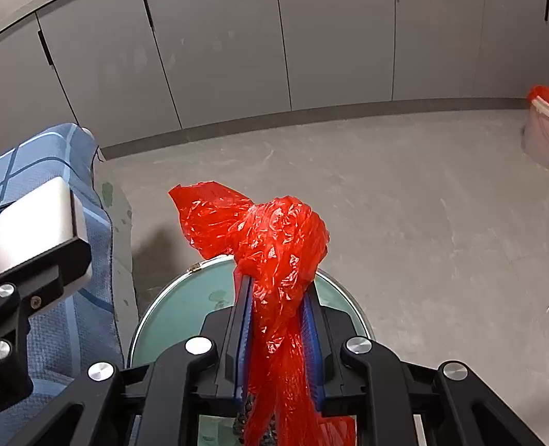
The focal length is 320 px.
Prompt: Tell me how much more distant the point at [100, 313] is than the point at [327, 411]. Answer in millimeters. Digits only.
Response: 185

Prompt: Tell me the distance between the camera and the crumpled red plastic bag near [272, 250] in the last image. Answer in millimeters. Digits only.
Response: 112

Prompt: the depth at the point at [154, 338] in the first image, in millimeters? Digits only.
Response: 282

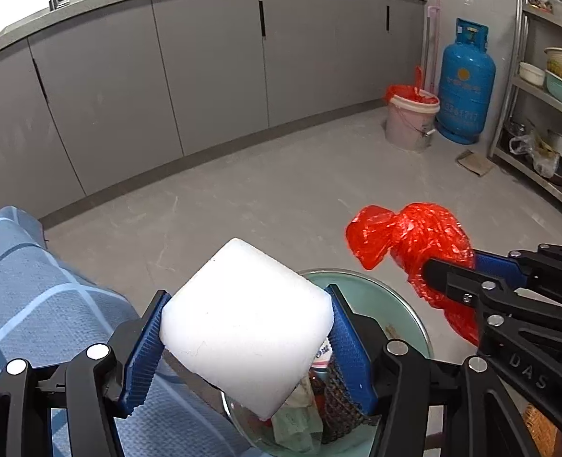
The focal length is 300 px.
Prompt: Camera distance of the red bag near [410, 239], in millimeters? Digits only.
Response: 159

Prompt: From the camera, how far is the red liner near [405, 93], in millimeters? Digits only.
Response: 1179

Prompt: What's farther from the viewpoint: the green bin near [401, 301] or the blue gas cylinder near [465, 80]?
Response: blue gas cylinder

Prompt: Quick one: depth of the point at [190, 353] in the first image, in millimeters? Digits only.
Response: 72

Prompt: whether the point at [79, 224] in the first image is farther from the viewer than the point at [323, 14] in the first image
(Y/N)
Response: N

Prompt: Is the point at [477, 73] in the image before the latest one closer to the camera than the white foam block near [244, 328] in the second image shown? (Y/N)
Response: N

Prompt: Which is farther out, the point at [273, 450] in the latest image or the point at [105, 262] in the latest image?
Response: point at [105, 262] in the latest image

